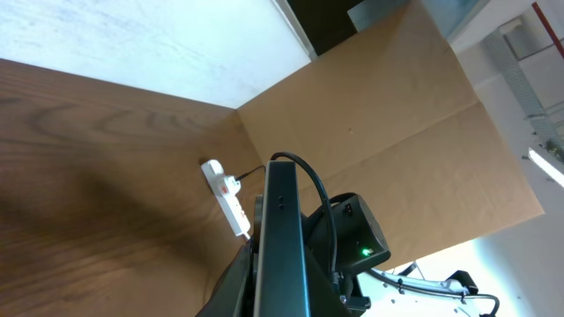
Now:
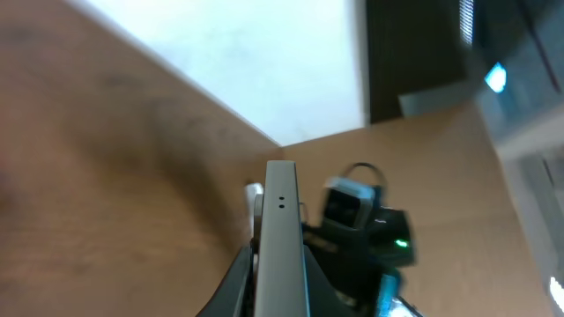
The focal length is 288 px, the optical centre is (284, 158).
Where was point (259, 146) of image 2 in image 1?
[207, 118]
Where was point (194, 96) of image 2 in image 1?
[97, 92]
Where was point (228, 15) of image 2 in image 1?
out of view
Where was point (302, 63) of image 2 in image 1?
[205, 14]
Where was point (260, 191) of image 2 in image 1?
[219, 166]
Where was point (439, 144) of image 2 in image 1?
[391, 55]
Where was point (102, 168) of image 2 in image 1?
out of view
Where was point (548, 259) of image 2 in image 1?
[523, 129]
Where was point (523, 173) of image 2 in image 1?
[487, 55]
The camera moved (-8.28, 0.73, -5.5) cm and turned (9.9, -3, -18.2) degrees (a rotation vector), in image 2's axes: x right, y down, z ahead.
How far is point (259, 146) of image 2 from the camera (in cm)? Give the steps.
Same point in image 1: (207, 118)
Lens distortion: small
Without the rotation = (207, 118) rotated by (-9.9, 3, 18.2) degrees = (232, 148)
Disparity in x = 232 - 259 = -27 px
Pixels from centre = 232 - 284 = -52 px
Depth = (focal length × move right - pixels from centre × move ahead) / disparity = (288 × (-8.28) - (-52) × (-5.5)) / (-27) = (-2384.64 - 286) / (-27) = -2670.64 / (-27) = 98.9 cm
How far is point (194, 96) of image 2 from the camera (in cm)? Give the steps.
Same point in image 1: (97, 92)
Lens distortion: small
Without the rotation = (97, 92) rotated by (-9.9, 3, 18.2) degrees = (144, 95)
Disparity in x = 144 - 194 = -50 px
Pixels from centre = 144 - 284 = -140 px
Depth = (focal length × move right - pixels from centre × move ahead) / disparity = (288 × (-8.28) - (-140) × (-5.5)) / (-50) = (-2384.64 - 770) / (-50) = -3154.64 / (-50) = 63.1 cm
